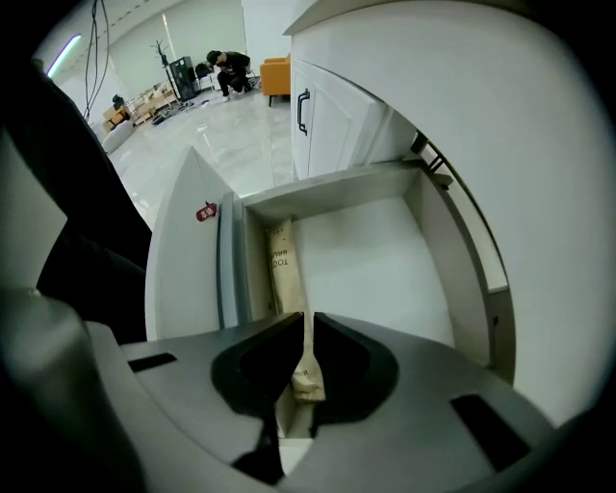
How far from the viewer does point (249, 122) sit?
1.19 meters

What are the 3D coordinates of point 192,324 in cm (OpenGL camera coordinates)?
(-7.7, -5.4, -7.4)

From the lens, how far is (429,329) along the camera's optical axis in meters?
0.13

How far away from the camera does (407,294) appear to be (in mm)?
149

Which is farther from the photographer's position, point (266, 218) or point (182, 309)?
point (266, 218)

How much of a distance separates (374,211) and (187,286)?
204 millimetres

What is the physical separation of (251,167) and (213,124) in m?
1.13

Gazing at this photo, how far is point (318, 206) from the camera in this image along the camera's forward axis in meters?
0.17

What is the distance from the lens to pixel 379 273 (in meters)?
0.16

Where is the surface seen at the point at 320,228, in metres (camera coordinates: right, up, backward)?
(0.014, 0.018, -0.175)

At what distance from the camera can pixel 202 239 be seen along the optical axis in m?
0.10

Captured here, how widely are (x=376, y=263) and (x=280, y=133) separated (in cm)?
141.8

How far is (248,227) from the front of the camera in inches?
5.82

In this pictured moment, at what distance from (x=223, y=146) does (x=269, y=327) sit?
1.49 meters

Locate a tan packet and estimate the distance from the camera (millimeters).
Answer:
(283, 266), 163 millimeters

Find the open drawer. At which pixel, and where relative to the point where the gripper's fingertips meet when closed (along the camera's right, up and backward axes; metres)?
(385, 255), offset (0.099, 0.038, -0.056)

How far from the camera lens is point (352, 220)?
174mm

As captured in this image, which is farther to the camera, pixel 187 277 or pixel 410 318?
pixel 410 318

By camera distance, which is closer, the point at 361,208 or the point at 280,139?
the point at 361,208
